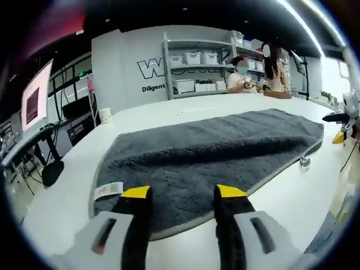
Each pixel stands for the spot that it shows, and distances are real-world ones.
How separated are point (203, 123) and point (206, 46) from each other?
2.730 meters

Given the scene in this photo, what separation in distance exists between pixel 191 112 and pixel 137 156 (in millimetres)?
380

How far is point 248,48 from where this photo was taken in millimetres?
2037

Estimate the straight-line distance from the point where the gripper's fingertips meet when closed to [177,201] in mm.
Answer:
28

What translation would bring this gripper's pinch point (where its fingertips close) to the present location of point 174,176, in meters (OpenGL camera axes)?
(-0.009, -0.010, -0.044)

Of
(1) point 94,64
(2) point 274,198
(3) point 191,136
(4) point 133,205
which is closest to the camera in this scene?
(4) point 133,205

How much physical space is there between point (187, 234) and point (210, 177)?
87 millimetres

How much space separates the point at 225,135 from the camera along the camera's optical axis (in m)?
0.263

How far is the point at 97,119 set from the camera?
2.167 m

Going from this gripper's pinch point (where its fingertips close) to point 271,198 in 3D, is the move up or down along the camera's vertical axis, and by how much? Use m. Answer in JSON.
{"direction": "down", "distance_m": 0.030}

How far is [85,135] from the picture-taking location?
1.791 m

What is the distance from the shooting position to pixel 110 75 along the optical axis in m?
1.998

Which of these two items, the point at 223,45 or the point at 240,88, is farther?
the point at 223,45

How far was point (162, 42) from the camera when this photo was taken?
2151mm

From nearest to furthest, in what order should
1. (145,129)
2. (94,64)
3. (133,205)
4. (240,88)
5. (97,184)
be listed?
(133,205) < (97,184) < (145,129) < (240,88) < (94,64)

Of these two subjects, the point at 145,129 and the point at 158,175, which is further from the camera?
the point at 145,129

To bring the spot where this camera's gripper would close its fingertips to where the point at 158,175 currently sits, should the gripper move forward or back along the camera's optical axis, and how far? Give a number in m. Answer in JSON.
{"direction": "forward", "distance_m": 0.048}

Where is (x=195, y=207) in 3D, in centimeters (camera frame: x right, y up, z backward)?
(1.4, -8.1, -11.5)

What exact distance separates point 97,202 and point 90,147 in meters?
0.268

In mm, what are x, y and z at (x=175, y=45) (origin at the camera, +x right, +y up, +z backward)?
(-143, 1882, -1970)

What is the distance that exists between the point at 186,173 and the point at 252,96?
42.20 inches

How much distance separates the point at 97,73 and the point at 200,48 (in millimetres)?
2503

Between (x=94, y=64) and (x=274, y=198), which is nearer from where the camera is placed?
(x=274, y=198)

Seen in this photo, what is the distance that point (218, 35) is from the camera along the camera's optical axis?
7.606 ft

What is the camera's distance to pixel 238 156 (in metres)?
0.187

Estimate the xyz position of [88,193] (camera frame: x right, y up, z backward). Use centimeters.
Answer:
(-15.4, -9.6, -13.1)

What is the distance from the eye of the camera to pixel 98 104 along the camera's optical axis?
2089 mm
